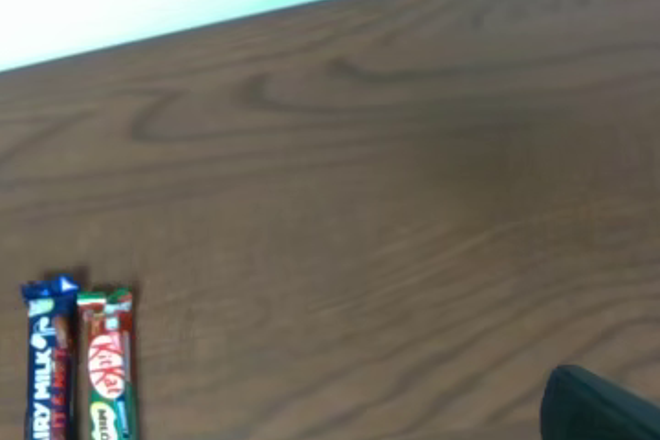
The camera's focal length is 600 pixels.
<question>Need depth of the dark blue packet at (52, 297) from the camera.</question>
<answer>0.410 m.</answer>
<question>What lateral correction lines the TCP up with the dark blue packet at (52, 297)?</question>
<answer>0.134 m left.</answer>
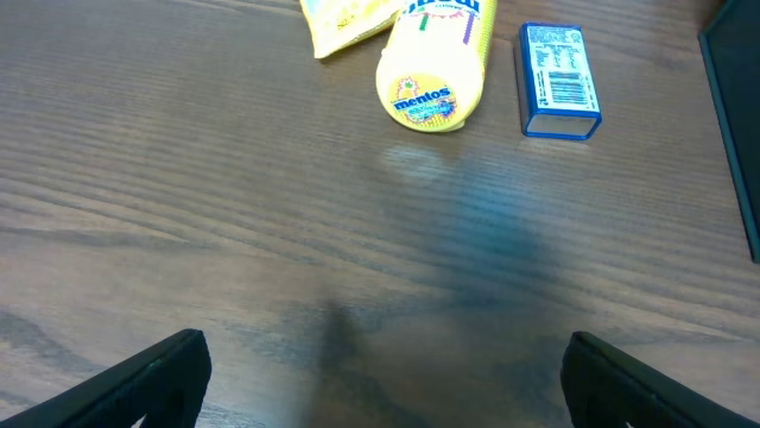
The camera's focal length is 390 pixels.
<question>Need depth of the small blue box at (561, 108) from the camera.</question>
<answer>0.210 m.</answer>
<question>What lateral correction lines the TCP up with the small blue box at (561, 108)?</question>
<answer>0.098 m right.</answer>
